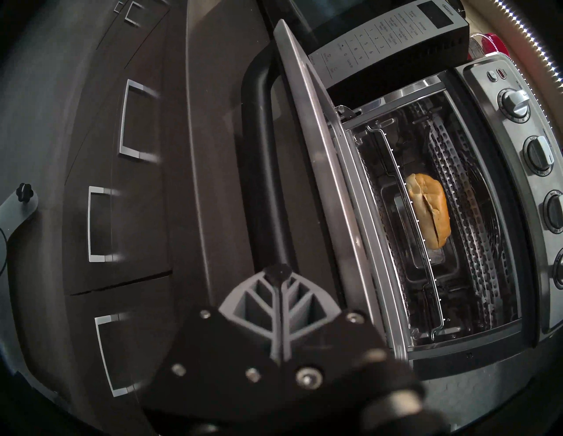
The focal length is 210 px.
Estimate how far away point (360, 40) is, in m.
0.29
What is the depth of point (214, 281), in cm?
12.8
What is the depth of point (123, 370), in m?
0.21
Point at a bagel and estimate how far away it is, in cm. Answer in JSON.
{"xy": [430, 210], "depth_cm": 25.9}
